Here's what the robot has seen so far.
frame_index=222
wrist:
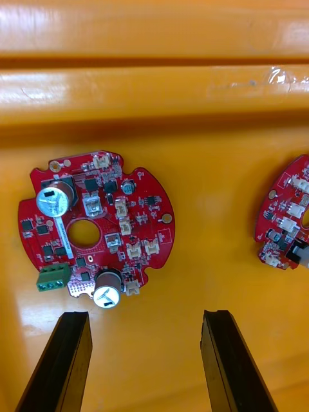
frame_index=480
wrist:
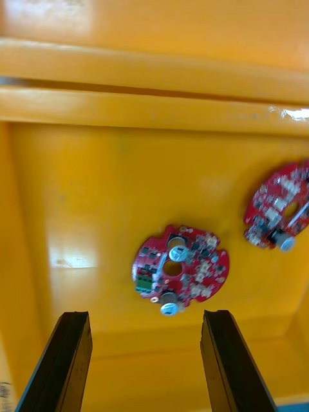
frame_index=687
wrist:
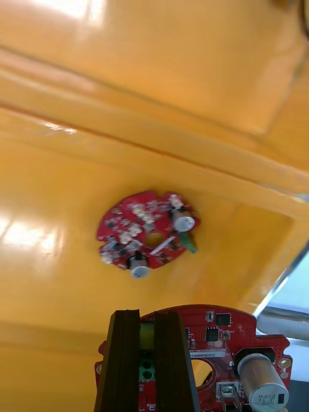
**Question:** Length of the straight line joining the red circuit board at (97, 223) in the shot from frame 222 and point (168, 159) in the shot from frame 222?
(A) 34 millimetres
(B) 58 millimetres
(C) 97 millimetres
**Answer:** B

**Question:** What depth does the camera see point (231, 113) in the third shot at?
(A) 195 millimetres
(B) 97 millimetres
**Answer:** A

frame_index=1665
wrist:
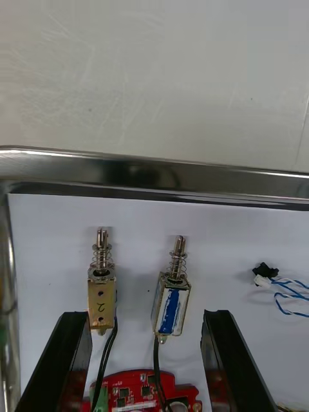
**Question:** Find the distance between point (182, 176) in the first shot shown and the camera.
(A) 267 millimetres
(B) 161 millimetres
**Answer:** B

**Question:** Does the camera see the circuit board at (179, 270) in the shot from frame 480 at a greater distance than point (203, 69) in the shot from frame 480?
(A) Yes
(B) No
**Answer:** A

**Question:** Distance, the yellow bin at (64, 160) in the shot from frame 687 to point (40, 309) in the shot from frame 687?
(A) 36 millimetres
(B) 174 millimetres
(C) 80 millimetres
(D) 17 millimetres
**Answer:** B

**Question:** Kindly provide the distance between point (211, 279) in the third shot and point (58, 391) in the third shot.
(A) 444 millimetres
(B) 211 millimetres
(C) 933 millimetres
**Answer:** B

